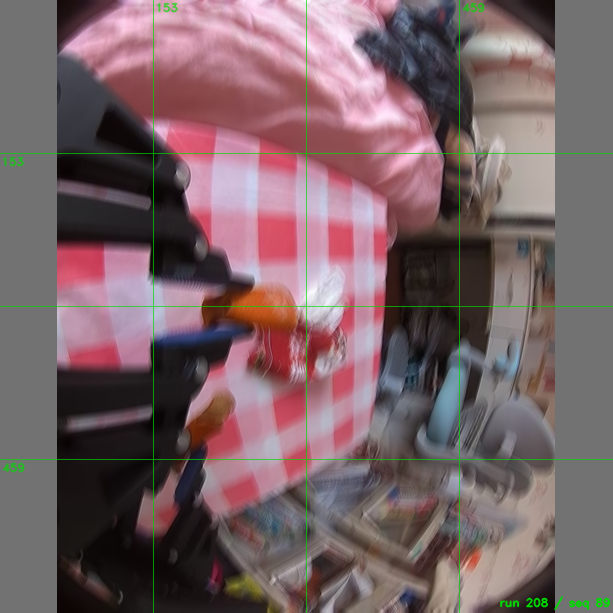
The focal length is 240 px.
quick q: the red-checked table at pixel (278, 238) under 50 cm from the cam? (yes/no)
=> Yes.
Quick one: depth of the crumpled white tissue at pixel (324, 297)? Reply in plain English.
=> Seen from the camera, the crumpled white tissue at pixel (324, 297) lies at a depth of 31.2 cm.
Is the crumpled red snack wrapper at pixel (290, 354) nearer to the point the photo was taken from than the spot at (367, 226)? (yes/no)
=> Yes.
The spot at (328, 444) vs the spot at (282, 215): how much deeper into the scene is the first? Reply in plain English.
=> Measured from the camera, the spot at (328, 444) sits behind the spot at (282, 215) by 10.2 cm.
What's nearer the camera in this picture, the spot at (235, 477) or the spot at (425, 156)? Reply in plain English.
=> In the depth comparison of the spot at (235, 477) and the spot at (425, 156), the closer one is the spot at (235, 477).
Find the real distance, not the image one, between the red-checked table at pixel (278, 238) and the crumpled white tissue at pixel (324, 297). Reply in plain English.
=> Taking depth into account, the red-checked table at pixel (278, 238) and the crumpled white tissue at pixel (324, 297) are 9.9 cm apart.
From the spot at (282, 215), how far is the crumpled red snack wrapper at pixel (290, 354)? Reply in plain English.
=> The distance of the spot at (282, 215) from the crumpled red snack wrapper at pixel (290, 354) is about 16.8 cm.
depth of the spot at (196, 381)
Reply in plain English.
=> From the look of it, the spot at (196, 381) is 7.6 cm from the camera.
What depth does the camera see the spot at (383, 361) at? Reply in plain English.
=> In camera coordinates, the spot at (383, 361) has a depth of 102.3 cm.
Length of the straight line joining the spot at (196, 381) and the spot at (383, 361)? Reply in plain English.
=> From the spot at (196, 381) to the spot at (383, 361) it is 105.1 cm.
